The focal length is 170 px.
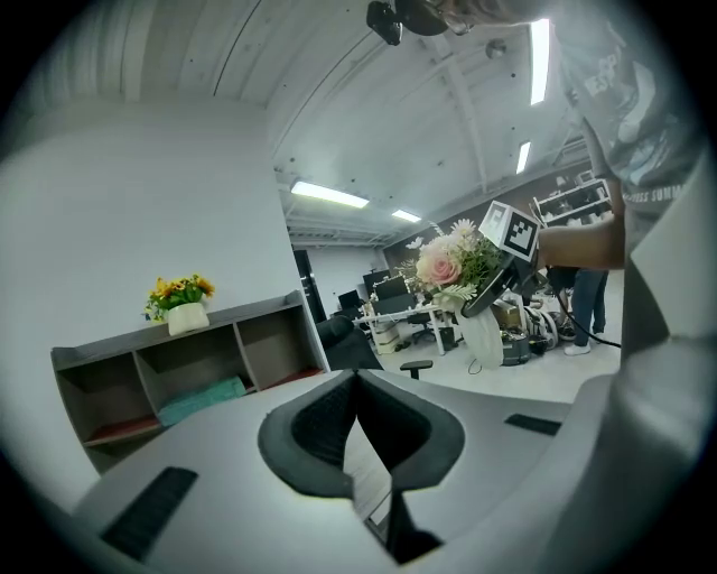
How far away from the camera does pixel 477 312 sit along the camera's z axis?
0.232 m

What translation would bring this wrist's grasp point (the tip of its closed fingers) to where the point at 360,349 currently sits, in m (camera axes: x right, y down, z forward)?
(0.024, 0.404, 1.102)

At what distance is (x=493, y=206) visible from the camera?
21.0 cm

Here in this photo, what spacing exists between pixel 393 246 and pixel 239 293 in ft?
16.343

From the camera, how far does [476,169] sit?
2.504 meters

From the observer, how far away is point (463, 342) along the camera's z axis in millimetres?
2282

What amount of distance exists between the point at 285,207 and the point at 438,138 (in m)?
2.378

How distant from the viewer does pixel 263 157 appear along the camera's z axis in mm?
777

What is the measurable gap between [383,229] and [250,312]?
13.438 feet

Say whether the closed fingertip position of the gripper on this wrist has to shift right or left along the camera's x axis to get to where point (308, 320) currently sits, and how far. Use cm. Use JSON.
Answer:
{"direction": "left", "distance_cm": 18.5}

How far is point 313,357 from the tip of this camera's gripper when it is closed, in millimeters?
613

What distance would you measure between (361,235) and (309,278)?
1.793 metres

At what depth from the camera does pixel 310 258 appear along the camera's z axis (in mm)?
3652

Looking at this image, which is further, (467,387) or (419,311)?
(419,311)

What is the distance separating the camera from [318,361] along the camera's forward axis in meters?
0.629

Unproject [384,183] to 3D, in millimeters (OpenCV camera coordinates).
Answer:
(478, -1723, 2516)

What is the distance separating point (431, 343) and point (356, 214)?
9.257 ft

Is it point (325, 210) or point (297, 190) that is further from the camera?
point (325, 210)

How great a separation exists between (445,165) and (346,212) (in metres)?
1.953

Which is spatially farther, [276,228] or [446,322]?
[446,322]

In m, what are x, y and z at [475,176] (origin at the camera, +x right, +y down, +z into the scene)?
(2.511, -2.333, 2.738)

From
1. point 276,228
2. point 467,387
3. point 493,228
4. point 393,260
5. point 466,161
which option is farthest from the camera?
point 393,260

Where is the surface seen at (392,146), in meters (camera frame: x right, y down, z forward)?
(0.462, -1.774, 1.736)

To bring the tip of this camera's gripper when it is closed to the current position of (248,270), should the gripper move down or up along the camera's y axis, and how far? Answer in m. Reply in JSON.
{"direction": "up", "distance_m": 0.121}

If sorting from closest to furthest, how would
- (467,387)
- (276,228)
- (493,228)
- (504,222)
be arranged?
(504,222)
(493,228)
(276,228)
(467,387)

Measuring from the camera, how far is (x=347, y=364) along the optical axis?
1.108m

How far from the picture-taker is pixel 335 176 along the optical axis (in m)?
2.057
